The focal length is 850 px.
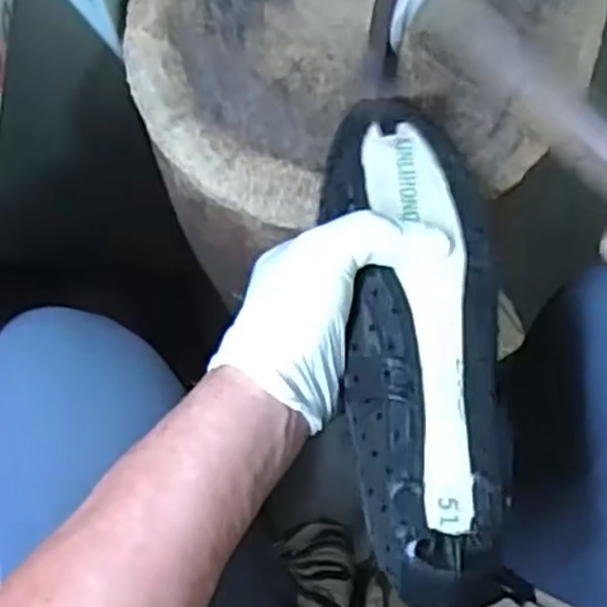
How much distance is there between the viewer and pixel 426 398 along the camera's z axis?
404 millimetres

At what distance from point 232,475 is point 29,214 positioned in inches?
17.58

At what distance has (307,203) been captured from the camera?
0.51 m

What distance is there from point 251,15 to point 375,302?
8.56 inches

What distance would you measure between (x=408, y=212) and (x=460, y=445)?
0.13m

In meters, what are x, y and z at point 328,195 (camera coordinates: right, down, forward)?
(0.012, -0.056, 0.469)

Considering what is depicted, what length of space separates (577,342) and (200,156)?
0.859 feet

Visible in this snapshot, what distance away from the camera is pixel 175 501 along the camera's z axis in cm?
37.3

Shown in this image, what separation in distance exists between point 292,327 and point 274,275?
0.115ft

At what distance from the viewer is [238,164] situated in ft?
1.70

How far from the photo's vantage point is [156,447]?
15.34 inches

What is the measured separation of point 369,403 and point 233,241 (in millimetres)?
197

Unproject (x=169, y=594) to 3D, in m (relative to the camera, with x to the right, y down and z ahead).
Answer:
(-0.058, 0.127, 0.355)

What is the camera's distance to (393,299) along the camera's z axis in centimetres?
42.9

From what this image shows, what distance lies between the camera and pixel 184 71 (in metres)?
0.53

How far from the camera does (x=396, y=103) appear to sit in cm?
49.0

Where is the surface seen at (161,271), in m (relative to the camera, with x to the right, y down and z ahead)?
(-0.143, -0.030, 0.852)

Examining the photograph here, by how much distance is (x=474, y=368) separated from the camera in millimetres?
412
